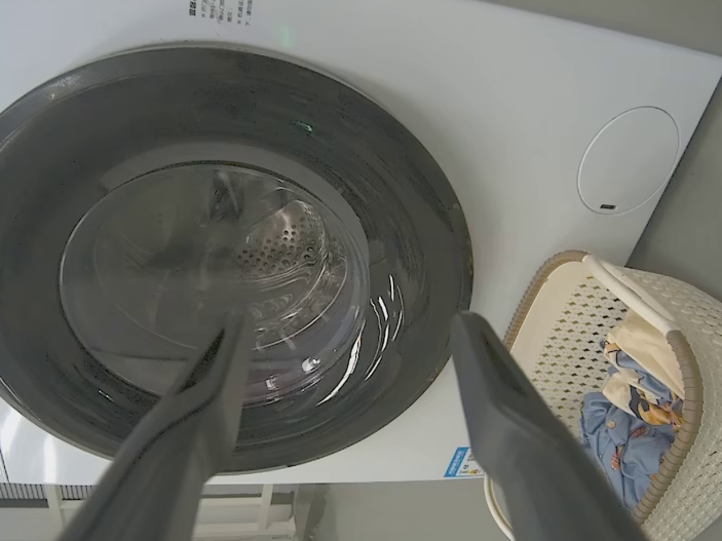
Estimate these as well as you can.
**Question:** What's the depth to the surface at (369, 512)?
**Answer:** About 1.331 m

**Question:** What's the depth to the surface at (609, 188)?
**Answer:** About 0.503 m

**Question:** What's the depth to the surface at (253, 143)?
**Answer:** About 0.379 m

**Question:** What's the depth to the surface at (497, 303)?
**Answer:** About 0.558 m

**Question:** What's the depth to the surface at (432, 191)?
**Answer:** About 0.415 m

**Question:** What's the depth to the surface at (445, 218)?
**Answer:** About 0.431 m

